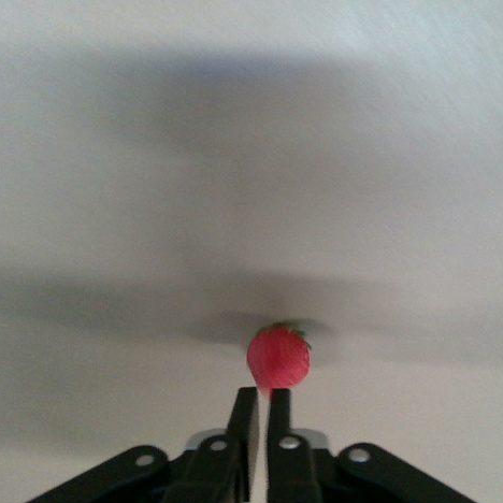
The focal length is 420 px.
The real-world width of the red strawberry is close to 3 cm.
